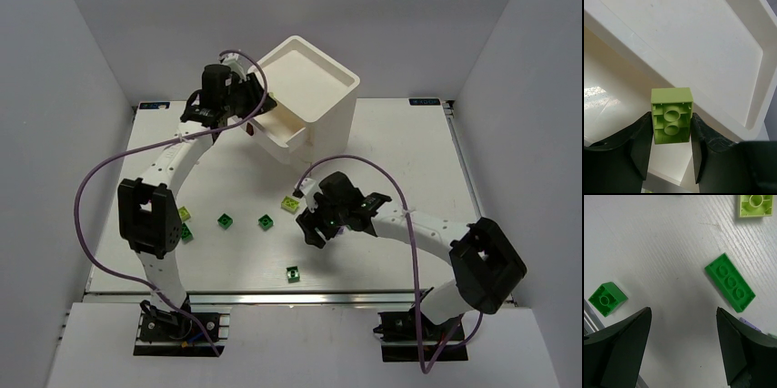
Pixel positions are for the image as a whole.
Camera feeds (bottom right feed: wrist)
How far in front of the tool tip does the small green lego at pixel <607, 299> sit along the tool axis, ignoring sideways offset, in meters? 0.037 m
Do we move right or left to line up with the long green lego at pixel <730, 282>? right
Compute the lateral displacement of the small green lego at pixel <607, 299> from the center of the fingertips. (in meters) 0.098 m to the left
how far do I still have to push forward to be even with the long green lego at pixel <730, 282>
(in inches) 1.8 in
